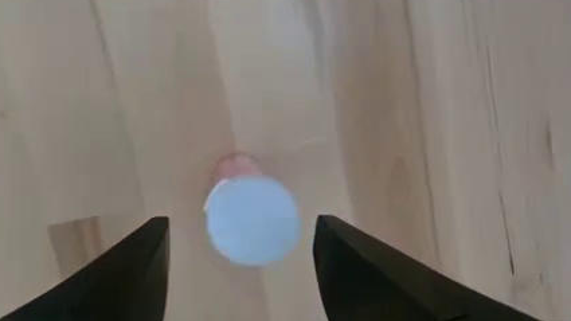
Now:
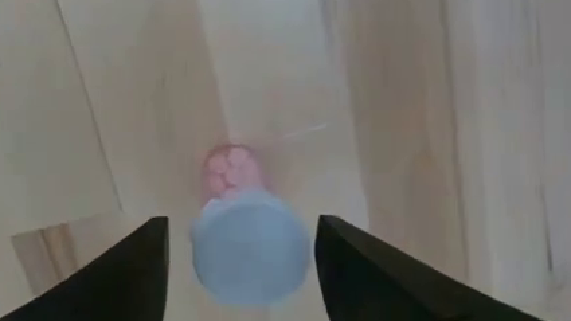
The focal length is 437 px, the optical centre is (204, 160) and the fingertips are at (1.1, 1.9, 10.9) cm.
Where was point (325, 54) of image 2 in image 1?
[317, 83]
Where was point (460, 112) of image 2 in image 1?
[429, 133]
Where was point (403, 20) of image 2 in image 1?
[380, 59]
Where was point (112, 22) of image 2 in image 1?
[144, 49]
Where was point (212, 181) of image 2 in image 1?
[220, 181]
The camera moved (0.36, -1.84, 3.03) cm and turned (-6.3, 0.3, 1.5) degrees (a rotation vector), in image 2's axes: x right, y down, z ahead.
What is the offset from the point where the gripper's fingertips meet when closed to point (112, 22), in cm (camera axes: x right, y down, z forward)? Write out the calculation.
In image 1: (144, 49)
Lens distortion: small
Corrected for the turn = (144, 49) rotated by (6.3, -0.3, -1.5) degrees = (136, -2)
Disparity in x = 136 − 112 = 24 px
Pixels from centre = 136 − 204 = -68 px
Depth = (focal length × move right − pixels from centre × move ahead) / disparity = (437 × 0.36 − (-68) × 3.03) / 24 = (157.32 − (-206.04)) / 24 = 363.36 / 24 = 15.1 cm
Right of the camera = (x − centre x) × depth / focal length = (112 − 204) × 15.1 / 437 = -3.2 cm
Down from the camera = (y − centre y) × depth / focal length = (22 − 160) × 15.1 / 437 = -4.8 cm
From the fingertips = (right, down, depth) − fingertips = (-3.2, -4.8, 15.1) − (1.1, 1.9, 10.9) = (-4.3, -6.7, 4.2) cm
Would closing now pinch that exact spot? no
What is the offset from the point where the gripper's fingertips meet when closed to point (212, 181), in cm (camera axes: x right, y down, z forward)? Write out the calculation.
In image 1: (220, 181)
Lens distortion: small
Corrected for the turn = (220, 181) rotated by (6.3, -0.3, -1.5) degrees = (218, 133)
Disparity in y = 133 − 181 = -48 px
Pixels from centre = 133 − 160 = -27 px
Depth = (focal length × move down − pixels from centre × move ahead) / disparity = (437 × (-1.84) − (-27) × 3.03) / (-48) = (-804.08 − (-81.81)) / (-48) = -722.27 / (-48) = 15.0 cm
Right of the camera = (x − centre x) × depth / focal length = (212 − 204) × 15.0 / 437 = 0.3 cm
Down from the camera = (y − centre y) × depth / focal length = (181 − 160) × 15.0 / 437 = 0.7 cm
From the fingertips = (right, down, depth) − fingertips = (0.3, 0.7, 15.0) − (1.1, 1.9, 10.9) = (-0.8, -1.2, 4.1) cm
Would closing now pinch that exact spot? no
